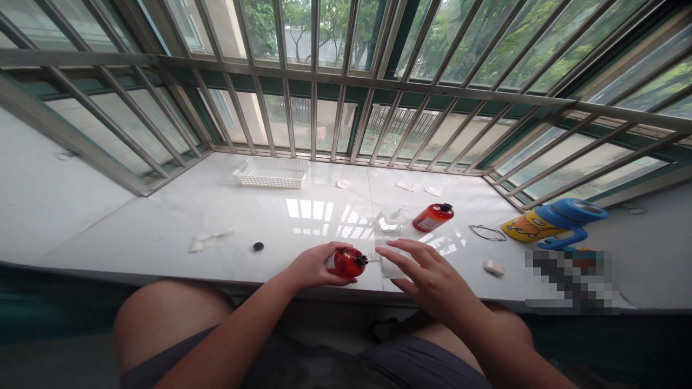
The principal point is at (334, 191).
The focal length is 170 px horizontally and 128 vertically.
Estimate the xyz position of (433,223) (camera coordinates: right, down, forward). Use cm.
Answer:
(29.7, 12.6, 50.2)

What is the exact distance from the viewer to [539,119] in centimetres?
65.0

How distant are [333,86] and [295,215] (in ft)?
3.736

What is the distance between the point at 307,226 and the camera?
153.5cm

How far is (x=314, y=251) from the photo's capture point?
13.86 inches

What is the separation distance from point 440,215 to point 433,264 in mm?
285

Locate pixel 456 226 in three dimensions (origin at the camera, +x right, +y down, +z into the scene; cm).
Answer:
(74.2, 27.4, 101.9)

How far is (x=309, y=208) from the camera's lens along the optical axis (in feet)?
4.152

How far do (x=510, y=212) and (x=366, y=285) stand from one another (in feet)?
2.564

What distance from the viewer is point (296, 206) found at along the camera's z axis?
1278mm

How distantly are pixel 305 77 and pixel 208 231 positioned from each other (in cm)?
70.4

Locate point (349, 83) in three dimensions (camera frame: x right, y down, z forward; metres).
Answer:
(0.047, -0.479, 0.558)

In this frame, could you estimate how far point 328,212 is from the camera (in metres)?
1.363

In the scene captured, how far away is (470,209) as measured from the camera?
913 mm

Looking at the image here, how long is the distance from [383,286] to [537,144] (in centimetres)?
97.0

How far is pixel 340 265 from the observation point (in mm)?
340

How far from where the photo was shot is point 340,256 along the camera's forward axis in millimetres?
345

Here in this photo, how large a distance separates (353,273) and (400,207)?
0.266 meters
